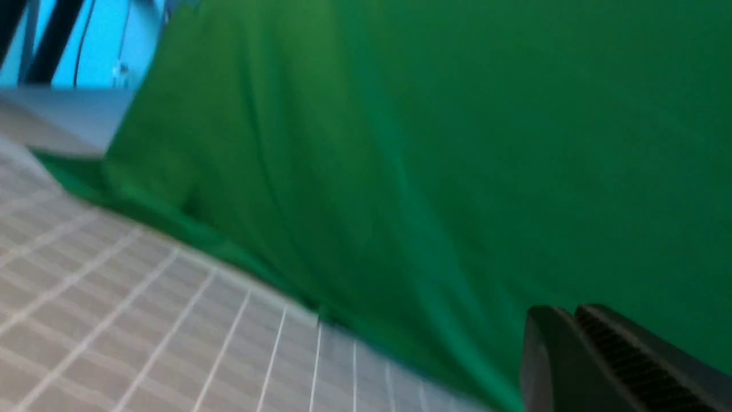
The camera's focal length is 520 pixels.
Q1. Give me the depth of the spot at pixel (166, 286). (Unit: centimeters)
A1. 55.6

Q2. Give me the depth of the spot at pixel (359, 197). (Unit: centimeters)
A2. 64.1

Q3. Give me the depth of the spot at pixel (438, 148). (Unit: centimeters)
A3. 61.6

Q4. Give me the depth of the spot at pixel (301, 205). (Unit: centimeters)
A4. 65.5

Q5. Give me the depth of the spot at pixel (508, 258). (Unit: centimeters)
A5. 64.0

